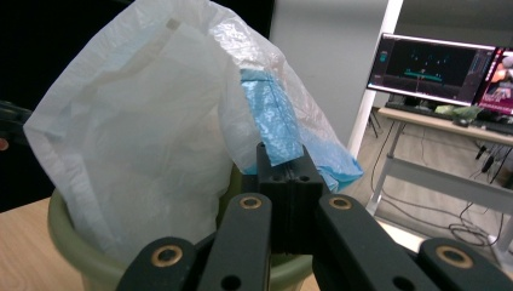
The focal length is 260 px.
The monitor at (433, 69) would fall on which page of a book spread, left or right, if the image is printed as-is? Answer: Right.
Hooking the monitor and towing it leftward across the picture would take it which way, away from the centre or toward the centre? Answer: Toward the centre.
